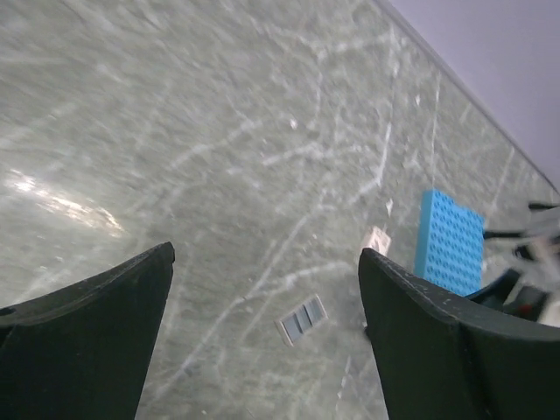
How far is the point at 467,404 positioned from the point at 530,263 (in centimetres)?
72.1

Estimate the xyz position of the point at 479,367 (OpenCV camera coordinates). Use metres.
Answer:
(0.036, 0.028, 0.060)

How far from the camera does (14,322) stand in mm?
67

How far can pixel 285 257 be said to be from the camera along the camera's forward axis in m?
0.38

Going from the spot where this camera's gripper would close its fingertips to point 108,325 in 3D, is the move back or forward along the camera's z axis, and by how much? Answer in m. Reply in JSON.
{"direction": "back", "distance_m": 0.055}

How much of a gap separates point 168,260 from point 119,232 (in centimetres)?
17.5

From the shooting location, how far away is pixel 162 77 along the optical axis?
0.34 metres

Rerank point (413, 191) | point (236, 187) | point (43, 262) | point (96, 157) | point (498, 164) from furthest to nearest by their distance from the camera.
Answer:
point (498, 164) → point (413, 191) → point (236, 187) → point (96, 157) → point (43, 262)

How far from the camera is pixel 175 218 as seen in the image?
0.32 m

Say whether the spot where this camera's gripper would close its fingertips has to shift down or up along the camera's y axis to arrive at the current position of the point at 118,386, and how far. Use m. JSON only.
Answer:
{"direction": "down", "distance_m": 0.034}

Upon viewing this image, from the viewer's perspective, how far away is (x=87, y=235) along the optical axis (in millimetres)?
283

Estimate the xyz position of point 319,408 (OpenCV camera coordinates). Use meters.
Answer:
(0.044, 0.212, 0.368)

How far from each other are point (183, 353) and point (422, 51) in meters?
0.57

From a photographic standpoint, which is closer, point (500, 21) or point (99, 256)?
point (99, 256)

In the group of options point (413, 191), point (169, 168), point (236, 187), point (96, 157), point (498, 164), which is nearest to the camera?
point (96, 157)

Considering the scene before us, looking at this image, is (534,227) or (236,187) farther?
(534,227)

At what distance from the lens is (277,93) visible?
0.40 meters

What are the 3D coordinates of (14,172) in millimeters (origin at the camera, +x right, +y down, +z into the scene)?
(-206, -31, 264)

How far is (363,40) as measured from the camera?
19.51 inches

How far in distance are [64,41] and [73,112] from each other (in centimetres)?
6.4

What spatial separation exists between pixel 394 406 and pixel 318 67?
1.370ft

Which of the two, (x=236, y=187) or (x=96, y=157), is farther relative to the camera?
(x=236, y=187)

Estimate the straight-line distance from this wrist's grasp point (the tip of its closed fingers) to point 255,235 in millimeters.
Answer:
212

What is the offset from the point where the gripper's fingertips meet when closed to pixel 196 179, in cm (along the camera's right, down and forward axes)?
(-7.5, -5.0, 18.8)

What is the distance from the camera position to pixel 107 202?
294 millimetres

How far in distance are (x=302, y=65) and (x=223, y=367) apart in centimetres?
35.8

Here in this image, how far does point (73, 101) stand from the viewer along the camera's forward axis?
292mm
